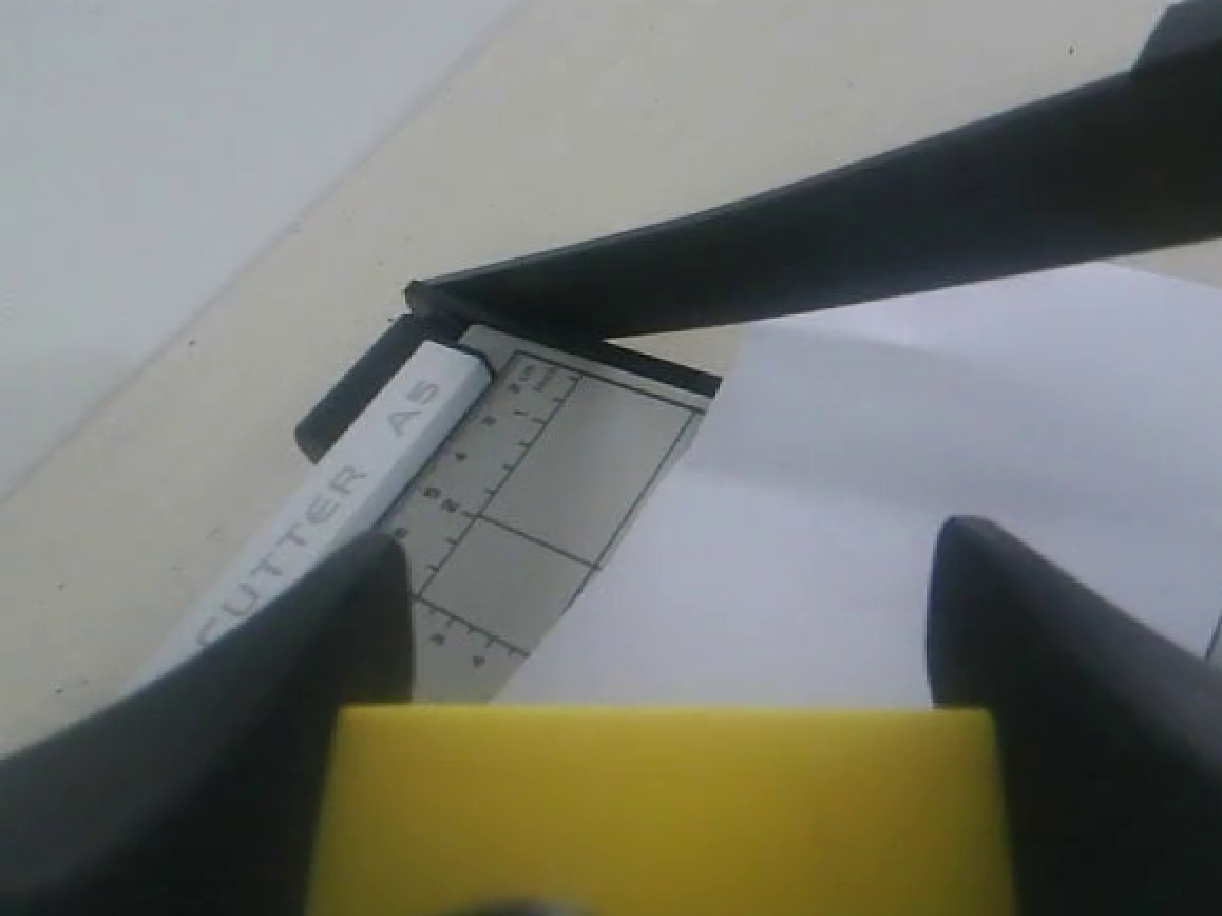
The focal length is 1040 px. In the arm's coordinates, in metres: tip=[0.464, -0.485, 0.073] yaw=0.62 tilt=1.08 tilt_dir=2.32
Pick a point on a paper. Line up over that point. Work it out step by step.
Paper: pixel (1014, 452)
Where the gripper would land: (801, 864)
Gap right in the image ≈ 0.052 m
Gap up in the image ≈ 0.071 m
Image right, in the arm's axes = (cos(yaw), sin(yaw)) = (cos(0.62), sin(0.62)) = (0.814, 0.581)
Image up, in the arm's axes = (-sin(yaw), cos(yaw)) = (-0.581, 0.814)
Move = gap right × image right + gap up × image up = 0.052 × (0.814, 0.581) + 0.071 × (-0.581, 0.814) = (0.001, 0.088) m
Target = tip + move = (0.464, -0.485) + (0.001, 0.088) = (0.465, -0.397) m
Distance to move = √(0.001² + 0.088²) = 0.088 m
Lined up before moving (within 0.02 m)? 0.088 ≥ 0.02, so no
